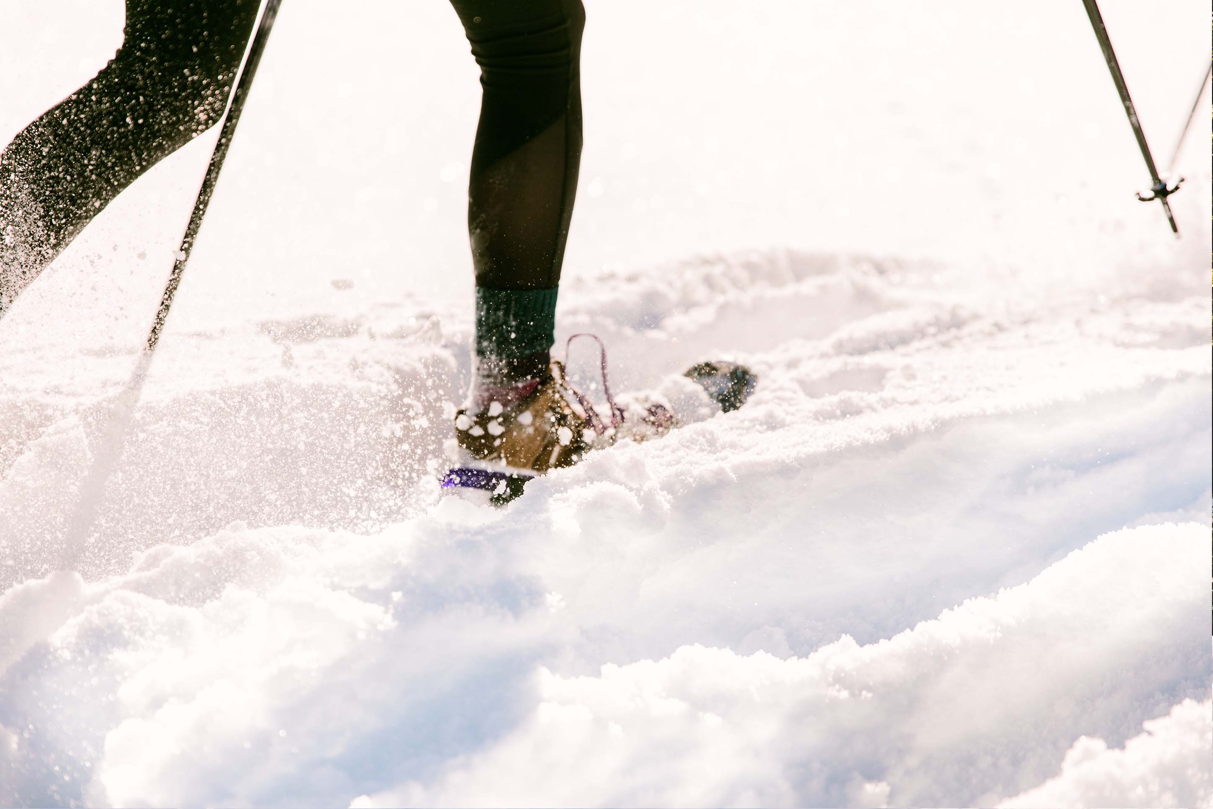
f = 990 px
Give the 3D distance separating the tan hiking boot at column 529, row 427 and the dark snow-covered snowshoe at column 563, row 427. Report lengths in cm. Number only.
5.5
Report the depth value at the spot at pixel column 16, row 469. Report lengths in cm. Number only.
102.4
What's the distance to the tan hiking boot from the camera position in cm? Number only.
112.5
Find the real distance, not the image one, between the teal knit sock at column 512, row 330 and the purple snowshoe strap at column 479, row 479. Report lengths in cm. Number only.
17.1
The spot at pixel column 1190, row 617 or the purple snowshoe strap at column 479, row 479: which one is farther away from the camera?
purple snowshoe strap at column 479, row 479
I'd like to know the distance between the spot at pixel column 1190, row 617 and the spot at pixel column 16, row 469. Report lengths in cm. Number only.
116.4
